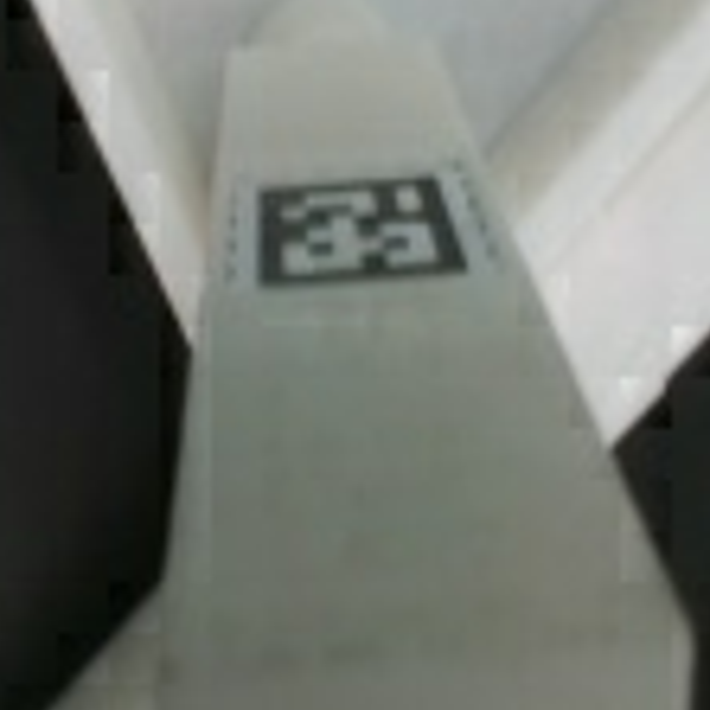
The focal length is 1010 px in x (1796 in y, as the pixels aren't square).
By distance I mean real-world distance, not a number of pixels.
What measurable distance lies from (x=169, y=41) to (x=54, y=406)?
0.151 feet

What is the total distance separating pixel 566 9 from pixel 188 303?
0.246 ft

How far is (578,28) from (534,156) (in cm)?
2.1

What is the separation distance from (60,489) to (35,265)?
2.6 cm

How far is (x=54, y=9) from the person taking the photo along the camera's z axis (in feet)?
0.480

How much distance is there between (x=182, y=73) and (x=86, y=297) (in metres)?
0.031

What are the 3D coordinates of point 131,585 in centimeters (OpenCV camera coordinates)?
(-4.4, 2.6, 19.9)

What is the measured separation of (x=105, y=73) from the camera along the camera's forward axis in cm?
14.9

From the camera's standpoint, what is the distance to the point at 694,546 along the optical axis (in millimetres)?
211

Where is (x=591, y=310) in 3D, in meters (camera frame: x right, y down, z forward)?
(0.039, -0.004, 0.167)

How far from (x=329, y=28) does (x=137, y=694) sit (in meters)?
0.077

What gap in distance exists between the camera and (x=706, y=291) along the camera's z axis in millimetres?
168

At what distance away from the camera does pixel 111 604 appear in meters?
0.199

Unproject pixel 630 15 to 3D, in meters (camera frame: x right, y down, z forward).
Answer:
(0.048, -0.033, 0.176)

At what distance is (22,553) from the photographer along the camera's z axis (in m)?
0.195

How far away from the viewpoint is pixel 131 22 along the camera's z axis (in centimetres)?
16.9

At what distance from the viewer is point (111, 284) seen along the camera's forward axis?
0.187m

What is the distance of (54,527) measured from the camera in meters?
0.195
